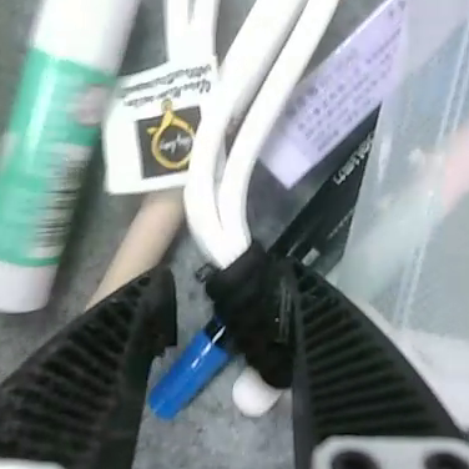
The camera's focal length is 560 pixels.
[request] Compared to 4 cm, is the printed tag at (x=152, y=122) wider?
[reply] no
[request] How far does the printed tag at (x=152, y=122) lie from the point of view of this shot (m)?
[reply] About 0.125 m.
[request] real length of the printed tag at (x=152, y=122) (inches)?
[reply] It's 1.2 in long.
